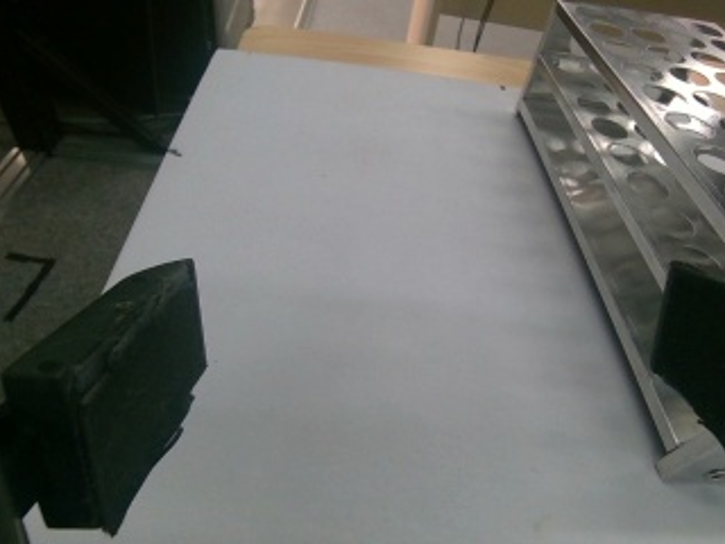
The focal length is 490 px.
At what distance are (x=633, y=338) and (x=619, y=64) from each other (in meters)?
0.127

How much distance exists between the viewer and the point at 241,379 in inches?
6.81

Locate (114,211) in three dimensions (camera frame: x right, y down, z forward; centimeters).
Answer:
(-58.5, -14.2, 117.4)

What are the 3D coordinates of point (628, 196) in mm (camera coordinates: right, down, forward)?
(112, -32, 203)

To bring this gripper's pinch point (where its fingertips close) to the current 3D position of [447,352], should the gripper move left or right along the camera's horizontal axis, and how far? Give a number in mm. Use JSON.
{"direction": "right", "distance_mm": 20}

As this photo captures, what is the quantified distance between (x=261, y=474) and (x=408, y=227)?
13.1cm

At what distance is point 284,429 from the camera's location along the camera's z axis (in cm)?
16.3

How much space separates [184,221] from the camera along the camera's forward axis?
0.729 ft

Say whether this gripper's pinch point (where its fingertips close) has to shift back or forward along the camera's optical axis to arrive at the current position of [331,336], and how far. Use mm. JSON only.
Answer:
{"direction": "forward", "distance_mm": 76}

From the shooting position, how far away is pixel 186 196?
0.234 metres

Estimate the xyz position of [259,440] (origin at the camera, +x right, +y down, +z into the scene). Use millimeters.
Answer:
(-33, 55, 159)

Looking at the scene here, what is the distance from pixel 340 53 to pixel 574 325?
29.9 cm

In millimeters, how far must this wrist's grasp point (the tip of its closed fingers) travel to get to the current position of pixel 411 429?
72

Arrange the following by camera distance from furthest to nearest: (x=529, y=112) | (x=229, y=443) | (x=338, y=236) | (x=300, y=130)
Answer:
1. (x=529, y=112)
2. (x=300, y=130)
3. (x=338, y=236)
4. (x=229, y=443)

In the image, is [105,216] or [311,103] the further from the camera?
[105,216]

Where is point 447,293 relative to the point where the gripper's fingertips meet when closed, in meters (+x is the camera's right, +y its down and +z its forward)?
(0.024, 0.002, 0.098)

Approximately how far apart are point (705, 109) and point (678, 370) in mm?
166

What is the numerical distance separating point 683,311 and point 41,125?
4.908ft

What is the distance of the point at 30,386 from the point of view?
0.186 feet

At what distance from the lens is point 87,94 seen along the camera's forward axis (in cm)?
118.8

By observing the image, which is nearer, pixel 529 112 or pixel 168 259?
pixel 168 259

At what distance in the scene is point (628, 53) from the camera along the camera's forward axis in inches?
9.19

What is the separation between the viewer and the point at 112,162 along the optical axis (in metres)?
1.298

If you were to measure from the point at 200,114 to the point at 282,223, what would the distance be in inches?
4.02

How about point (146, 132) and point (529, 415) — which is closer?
point (529, 415)

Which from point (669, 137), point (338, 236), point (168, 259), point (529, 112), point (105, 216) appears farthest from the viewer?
point (105, 216)

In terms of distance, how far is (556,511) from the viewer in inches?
6.09
